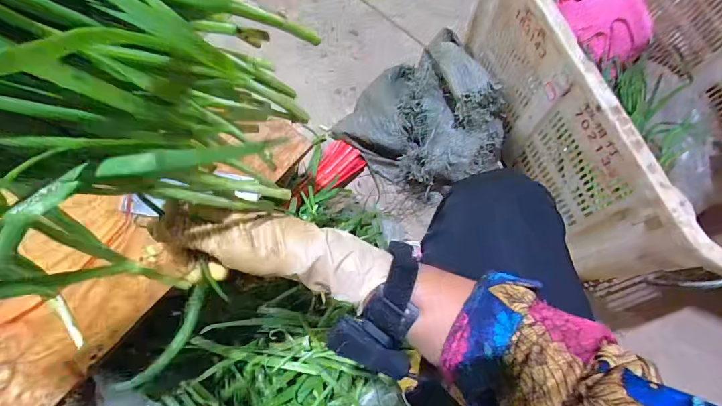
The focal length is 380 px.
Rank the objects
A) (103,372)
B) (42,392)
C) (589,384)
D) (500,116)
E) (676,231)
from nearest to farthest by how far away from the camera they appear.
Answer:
(589,384) < (676,231) < (42,392) < (103,372) < (500,116)

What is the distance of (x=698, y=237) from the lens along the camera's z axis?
1.472 ft

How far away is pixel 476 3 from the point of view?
0.809m

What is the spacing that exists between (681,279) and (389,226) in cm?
44.9

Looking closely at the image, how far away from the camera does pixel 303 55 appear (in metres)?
1.002

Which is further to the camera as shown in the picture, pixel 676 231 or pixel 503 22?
pixel 503 22

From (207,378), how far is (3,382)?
26.6 cm

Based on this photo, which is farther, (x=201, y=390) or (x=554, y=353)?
(x=201, y=390)

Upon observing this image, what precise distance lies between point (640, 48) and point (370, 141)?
640 millimetres

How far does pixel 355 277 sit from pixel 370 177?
23.88 inches

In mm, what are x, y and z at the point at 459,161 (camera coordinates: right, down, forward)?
(199, -84, 773)

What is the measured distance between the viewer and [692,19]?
2.934ft

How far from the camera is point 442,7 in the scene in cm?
108.5

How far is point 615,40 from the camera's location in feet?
2.698

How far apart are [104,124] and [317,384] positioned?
49.1 centimetres

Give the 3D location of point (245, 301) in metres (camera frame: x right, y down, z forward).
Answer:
(-0.182, 0.155, 0.600)

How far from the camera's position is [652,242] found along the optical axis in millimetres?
552

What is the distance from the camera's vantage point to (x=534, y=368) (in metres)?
0.246

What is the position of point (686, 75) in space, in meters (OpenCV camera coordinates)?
(0.681, -0.267, 0.795)

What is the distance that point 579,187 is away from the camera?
0.666 meters

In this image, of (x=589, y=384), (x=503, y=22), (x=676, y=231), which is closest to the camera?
(x=589, y=384)

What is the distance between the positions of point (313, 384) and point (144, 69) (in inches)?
20.10

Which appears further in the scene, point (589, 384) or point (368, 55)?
point (368, 55)
